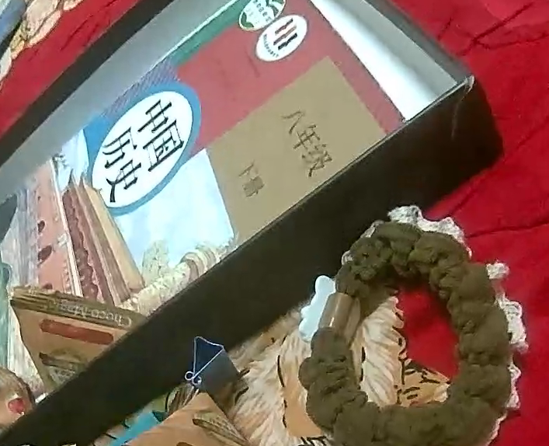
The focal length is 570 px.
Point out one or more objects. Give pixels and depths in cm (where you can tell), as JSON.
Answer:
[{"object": "small blue binder clip", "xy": [213, 360]}, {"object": "brown scrunchie", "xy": [418, 348], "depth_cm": 17.1}, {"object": "box", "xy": [301, 262], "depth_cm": 19.2}]

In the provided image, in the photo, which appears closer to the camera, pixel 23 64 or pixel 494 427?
pixel 494 427

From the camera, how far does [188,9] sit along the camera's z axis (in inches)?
13.11

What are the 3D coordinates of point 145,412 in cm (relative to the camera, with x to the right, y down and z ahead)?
(-5.1, 7.5, 21.9)

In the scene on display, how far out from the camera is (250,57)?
0.957ft

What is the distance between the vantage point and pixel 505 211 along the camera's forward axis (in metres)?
0.175

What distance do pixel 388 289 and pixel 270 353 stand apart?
0.050 m

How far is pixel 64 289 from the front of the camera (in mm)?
290

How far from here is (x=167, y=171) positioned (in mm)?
285

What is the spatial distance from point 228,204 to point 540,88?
0.136 metres

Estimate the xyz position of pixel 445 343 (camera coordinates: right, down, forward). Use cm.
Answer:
(5.2, 3.5, 16.7)

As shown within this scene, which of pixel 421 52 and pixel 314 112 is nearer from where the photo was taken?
pixel 421 52

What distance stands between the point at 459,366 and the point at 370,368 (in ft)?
0.111

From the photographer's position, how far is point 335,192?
178mm

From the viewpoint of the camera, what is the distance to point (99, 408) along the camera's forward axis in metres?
0.213

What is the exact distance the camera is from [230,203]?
0.815 ft

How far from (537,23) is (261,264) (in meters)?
0.143
